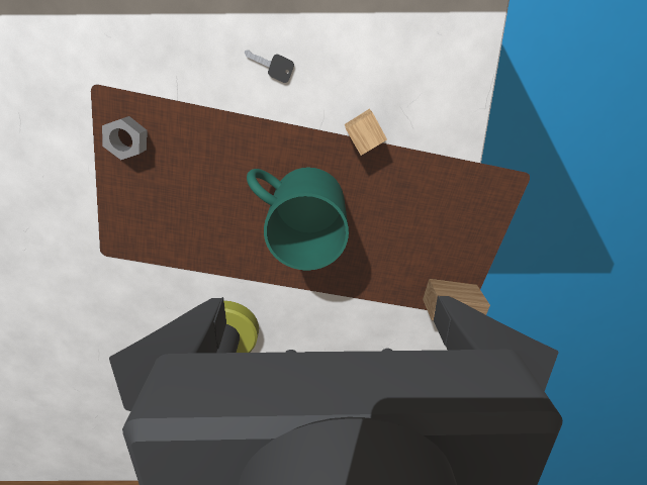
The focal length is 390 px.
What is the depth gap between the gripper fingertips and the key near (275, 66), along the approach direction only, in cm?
28.7 cm.
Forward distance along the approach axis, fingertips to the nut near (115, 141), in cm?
28.4 cm.
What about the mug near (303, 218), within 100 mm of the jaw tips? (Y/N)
N.
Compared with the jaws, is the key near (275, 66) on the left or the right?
Left.
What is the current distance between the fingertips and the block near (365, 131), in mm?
262 mm.
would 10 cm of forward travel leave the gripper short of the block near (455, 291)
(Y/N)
Y.
